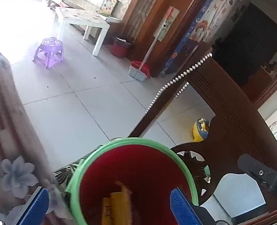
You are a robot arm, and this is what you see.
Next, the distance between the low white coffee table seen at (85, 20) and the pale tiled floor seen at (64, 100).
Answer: ~1.0 metres.
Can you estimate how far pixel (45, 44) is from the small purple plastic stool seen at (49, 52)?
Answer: ~0.1 metres.
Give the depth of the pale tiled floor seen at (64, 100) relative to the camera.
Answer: ~1.3 metres.
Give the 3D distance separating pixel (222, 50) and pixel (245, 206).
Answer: ~3.0 metres.
